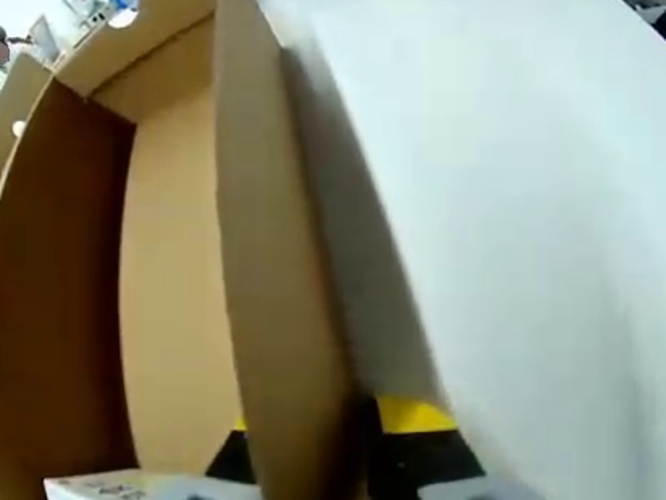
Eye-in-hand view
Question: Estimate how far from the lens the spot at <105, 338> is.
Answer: 0.168 m

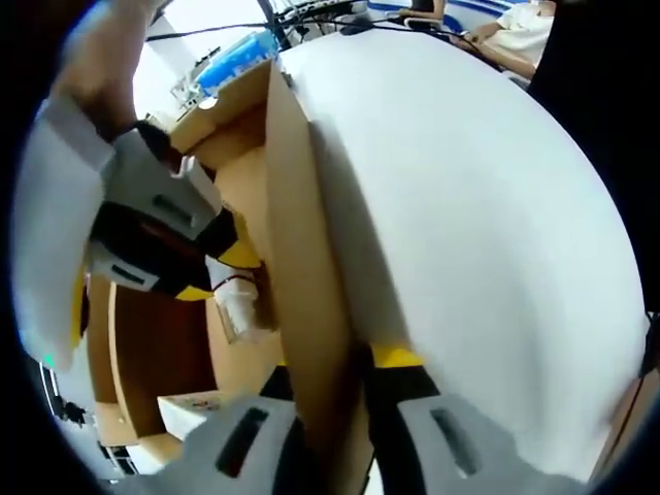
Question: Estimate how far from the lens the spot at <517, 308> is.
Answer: 0.101 m

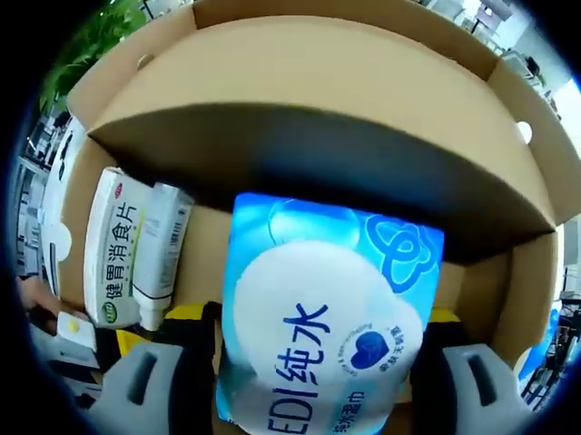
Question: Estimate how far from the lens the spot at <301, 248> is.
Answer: 0.067 m

